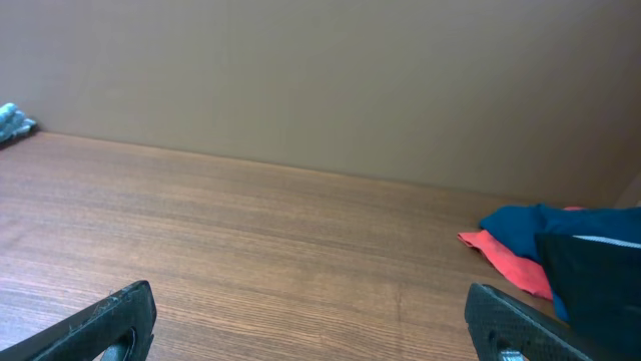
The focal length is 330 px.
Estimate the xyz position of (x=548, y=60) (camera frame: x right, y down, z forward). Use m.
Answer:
(0.357, -0.184, 0.497)

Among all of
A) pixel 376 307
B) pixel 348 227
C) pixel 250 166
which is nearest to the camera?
pixel 376 307

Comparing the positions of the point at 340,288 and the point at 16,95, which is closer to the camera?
the point at 340,288

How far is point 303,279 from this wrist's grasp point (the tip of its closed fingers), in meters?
0.28

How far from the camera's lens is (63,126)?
2.143ft

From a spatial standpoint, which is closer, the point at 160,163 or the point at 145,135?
the point at 160,163

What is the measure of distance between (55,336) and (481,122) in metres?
0.60

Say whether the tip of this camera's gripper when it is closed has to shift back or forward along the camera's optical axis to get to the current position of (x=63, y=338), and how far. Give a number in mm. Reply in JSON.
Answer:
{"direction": "back", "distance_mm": 33}

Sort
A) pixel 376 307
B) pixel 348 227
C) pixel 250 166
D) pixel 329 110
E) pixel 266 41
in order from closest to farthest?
pixel 376 307 → pixel 348 227 → pixel 266 41 → pixel 329 110 → pixel 250 166

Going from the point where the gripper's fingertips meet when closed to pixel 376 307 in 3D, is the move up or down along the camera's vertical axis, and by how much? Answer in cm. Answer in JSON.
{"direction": "down", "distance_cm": 9.9}

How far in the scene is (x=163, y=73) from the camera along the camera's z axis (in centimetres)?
57.8

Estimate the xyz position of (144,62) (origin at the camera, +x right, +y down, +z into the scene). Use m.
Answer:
(-0.307, -0.208, 0.573)

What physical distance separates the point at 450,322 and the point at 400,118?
0.34 metres

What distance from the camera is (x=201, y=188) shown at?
52.6 centimetres

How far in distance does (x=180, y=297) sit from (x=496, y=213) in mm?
458

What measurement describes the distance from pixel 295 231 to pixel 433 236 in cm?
20.0

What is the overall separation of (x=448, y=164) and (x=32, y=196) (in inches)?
25.92

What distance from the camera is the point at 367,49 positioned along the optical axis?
0.52 m

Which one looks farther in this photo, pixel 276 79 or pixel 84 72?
pixel 84 72

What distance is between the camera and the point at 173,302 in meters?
0.32

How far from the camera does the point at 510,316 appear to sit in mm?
75

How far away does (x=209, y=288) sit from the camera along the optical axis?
33.9 cm

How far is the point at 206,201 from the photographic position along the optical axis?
1.608ft

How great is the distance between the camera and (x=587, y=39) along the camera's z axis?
0.48 metres

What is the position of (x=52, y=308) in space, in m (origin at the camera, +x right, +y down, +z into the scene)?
(-0.244, 0.118, 0.297)

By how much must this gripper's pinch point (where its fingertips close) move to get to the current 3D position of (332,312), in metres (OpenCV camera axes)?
(0.015, 0.099, 0.233)

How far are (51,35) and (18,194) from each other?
0.30m
